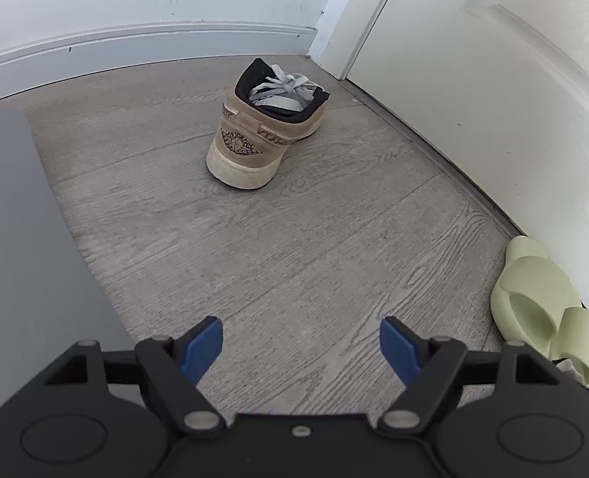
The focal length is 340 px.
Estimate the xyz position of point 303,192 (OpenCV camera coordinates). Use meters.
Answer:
(0.009, -0.051, 0.367)

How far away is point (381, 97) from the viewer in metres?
0.567

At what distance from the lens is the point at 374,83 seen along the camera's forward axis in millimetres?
567

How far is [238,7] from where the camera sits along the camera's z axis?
45.3cm

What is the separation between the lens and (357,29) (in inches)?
21.01

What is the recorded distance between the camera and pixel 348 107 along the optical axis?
0.548 metres

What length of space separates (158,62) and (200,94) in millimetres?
112

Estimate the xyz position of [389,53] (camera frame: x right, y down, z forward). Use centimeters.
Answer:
(16.5, -32.7, 51.7)

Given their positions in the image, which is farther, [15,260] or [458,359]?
[15,260]

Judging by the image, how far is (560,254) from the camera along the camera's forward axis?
448 millimetres

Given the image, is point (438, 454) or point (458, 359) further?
point (458, 359)

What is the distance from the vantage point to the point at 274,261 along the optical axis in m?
0.296

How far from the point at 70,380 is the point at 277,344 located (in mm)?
188

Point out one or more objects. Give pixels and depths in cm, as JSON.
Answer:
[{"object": "stray tan sneaker", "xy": [262, 126], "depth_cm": 28.0}]

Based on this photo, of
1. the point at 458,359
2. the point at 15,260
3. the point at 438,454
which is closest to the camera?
the point at 438,454

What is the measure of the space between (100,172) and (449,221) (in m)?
0.436

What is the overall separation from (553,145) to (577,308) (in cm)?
24.7

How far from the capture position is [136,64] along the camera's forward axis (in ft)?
1.345
